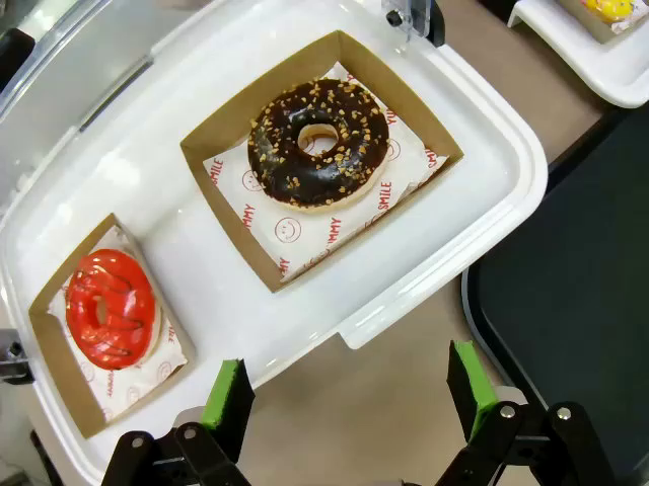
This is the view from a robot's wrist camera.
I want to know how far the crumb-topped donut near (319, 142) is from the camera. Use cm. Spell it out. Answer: Twenty-four centimetres.
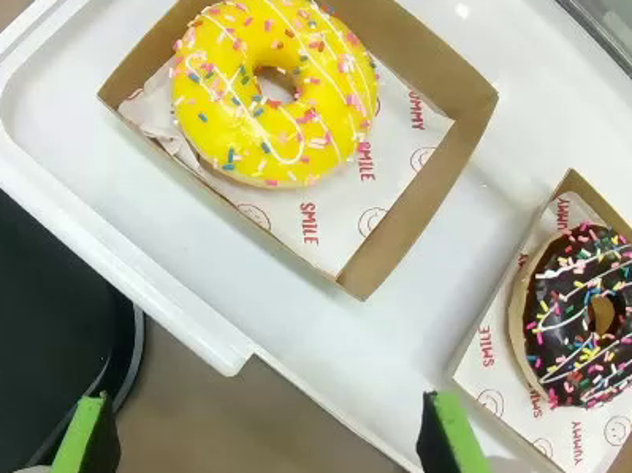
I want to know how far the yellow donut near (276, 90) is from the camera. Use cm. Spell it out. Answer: Twenty-five centimetres.
